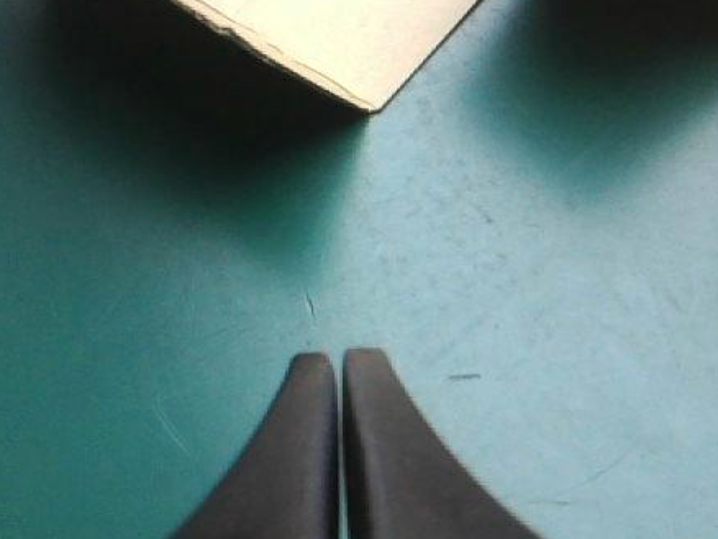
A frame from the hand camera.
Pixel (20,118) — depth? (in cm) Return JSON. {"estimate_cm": 28.7}
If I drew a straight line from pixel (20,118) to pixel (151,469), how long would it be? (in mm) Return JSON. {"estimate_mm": 139}
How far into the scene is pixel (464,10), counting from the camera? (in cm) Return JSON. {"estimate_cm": 29.0}
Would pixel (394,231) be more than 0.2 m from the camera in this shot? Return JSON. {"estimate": true}
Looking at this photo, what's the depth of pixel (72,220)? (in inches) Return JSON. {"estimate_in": 10.5}
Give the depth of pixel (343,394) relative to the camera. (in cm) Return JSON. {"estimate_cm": 10.4}
